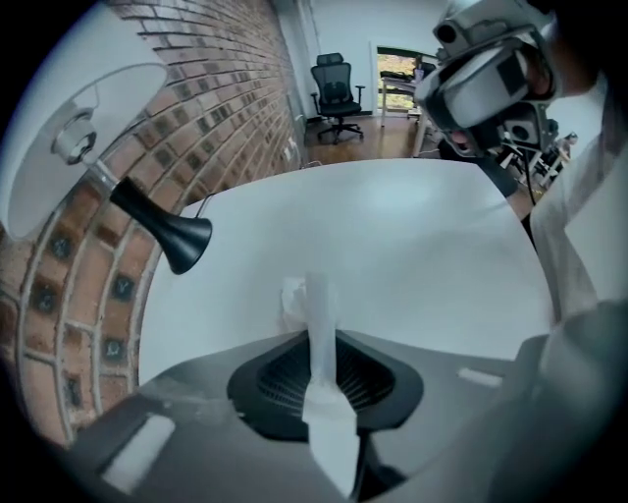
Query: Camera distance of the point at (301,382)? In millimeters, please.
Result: 85 millimeters.
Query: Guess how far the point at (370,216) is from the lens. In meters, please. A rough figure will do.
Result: 0.15 meters.
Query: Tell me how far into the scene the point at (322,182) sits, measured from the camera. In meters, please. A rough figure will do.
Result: 0.19 meters.
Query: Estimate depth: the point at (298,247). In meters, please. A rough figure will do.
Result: 0.15 meters.
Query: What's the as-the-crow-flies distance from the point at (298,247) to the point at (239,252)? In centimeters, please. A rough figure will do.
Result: 7 centimeters.
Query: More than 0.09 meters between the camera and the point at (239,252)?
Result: Yes.
